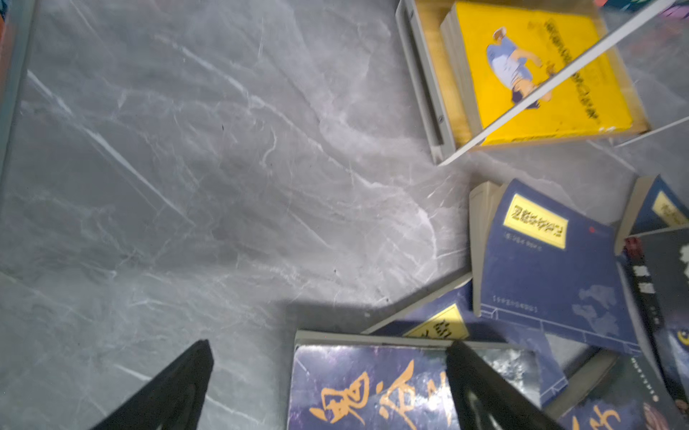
> If your gaze crosses the photo side to side and lands on the navy paperback book at (551, 284) later than the dark book at (441, 317), which edge is it heading toward, left or right?
right
> If you index the photo as a matrix with rows counted from the top, does the yellow book at (518, 45) sit in a later row than the dark book at (441, 317)?
no
> Seen from behind a backlit sign showing this photo, does the navy paperback book at (551, 284) appear to the right or left of the dark book at (441, 317)?
left
> If the image were displayed upside down on a monitor, which of the navy paperback book at (551, 284) or the yellow book at (518, 45) would a viewer see further down the screen?
the yellow book
